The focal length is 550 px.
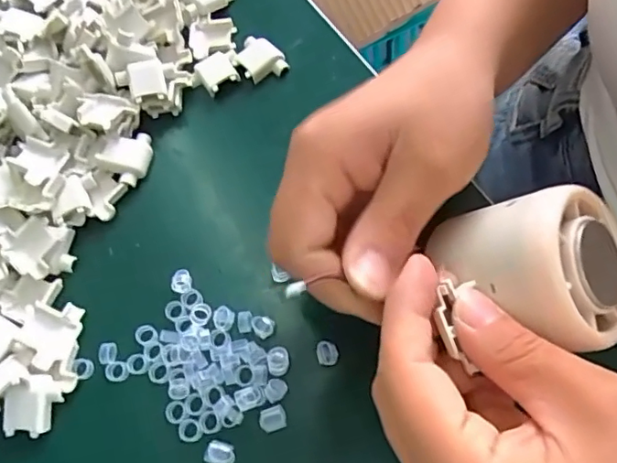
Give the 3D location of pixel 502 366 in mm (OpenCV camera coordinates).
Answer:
(57, 40, 162)

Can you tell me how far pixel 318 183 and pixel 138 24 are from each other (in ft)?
0.599

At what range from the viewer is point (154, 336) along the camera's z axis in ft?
0.813

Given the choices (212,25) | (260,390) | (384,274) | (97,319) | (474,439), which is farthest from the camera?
(212,25)

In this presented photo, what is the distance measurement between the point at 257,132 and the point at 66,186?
0.330 ft

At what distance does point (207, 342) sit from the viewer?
0.795 ft

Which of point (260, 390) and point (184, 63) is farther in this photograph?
point (184, 63)

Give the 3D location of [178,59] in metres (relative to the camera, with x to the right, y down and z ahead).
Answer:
(-0.072, -0.095, 0.302)

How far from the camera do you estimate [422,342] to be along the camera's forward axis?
0.160 m

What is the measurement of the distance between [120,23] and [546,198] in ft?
0.792

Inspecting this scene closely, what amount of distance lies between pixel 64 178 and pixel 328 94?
0.143 m

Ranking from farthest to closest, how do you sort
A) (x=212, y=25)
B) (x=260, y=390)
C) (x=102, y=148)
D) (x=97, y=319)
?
(x=212, y=25) → (x=102, y=148) → (x=97, y=319) → (x=260, y=390)

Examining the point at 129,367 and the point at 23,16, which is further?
the point at 23,16

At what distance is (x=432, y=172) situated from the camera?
183 millimetres

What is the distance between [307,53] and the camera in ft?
0.997

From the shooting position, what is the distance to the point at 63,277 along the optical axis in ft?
0.872

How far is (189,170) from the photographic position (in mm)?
287

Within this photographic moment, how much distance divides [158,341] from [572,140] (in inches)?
9.94

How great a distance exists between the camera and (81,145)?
0.279 m

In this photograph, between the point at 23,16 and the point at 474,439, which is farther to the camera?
the point at 23,16

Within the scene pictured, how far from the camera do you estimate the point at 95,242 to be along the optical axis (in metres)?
0.273

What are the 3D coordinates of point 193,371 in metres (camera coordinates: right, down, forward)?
(-0.050, 0.061, 0.238)
